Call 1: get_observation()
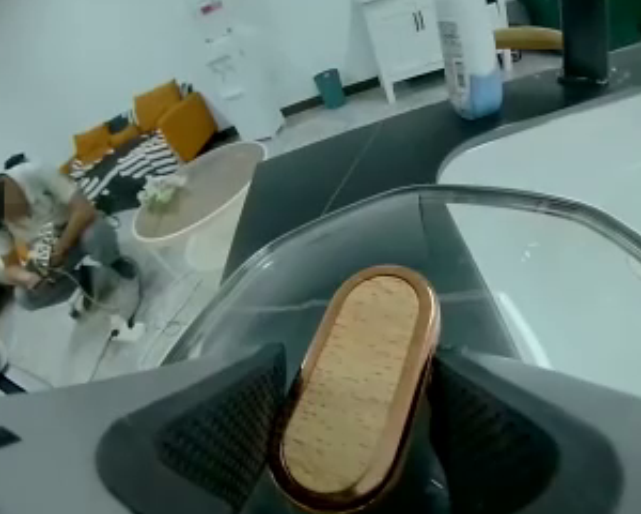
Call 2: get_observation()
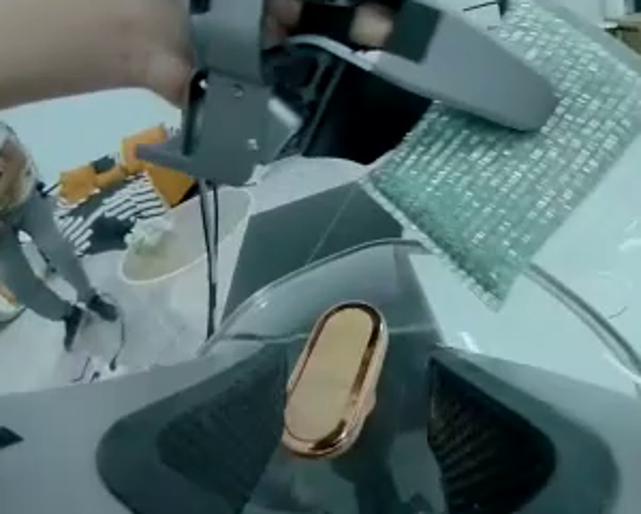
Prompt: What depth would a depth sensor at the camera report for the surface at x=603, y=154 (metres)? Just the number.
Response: 0.10

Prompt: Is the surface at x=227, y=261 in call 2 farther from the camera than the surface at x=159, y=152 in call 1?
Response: nope

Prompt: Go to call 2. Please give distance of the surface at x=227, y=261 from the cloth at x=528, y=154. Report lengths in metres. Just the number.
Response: 1.11

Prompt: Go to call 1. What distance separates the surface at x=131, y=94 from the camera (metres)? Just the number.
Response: 2.56

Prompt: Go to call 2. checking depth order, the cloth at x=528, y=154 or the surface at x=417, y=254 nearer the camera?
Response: cloth at x=528, y=154

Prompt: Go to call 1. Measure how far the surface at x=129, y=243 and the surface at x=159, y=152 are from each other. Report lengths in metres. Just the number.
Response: 0.79

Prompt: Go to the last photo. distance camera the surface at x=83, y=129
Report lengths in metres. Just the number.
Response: 2.65

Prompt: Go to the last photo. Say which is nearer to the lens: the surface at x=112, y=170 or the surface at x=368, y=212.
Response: surface at x=368, y=212

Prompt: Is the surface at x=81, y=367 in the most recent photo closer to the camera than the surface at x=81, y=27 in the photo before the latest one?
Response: yep

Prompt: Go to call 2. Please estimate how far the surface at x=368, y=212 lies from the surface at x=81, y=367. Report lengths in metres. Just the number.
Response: 1.93

